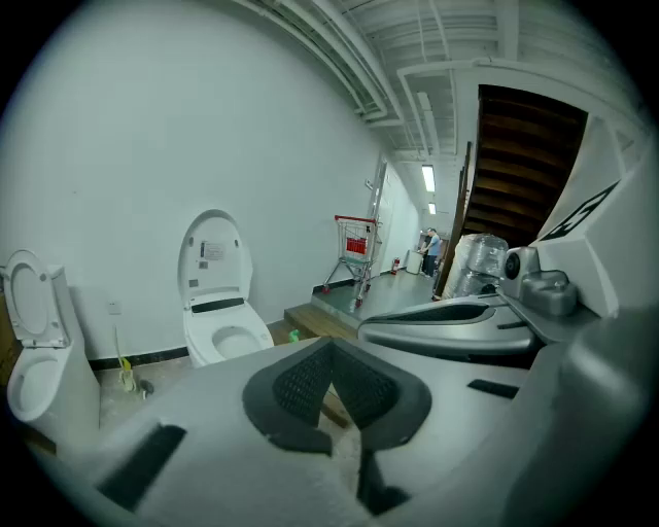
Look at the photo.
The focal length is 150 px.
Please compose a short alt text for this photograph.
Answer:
A fisheye view of an indoor area with white toilets, a shopping cart and grey equipment in the foreground.
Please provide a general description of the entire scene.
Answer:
The wide-angle view shows an indoor space with pale walls, where two white toilets with raised lids stand on the left. A shopping cart with red parts stands beyond a step, and a person is visible farther back under ceiling lights. Exposed pipes run overhead, a dark staircase underside rises on the right, and grey equipment fills the foreground.
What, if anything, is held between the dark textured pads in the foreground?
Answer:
No object appears to be held between the dark pads.
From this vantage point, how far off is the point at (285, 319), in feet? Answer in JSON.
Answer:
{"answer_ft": 4.7}
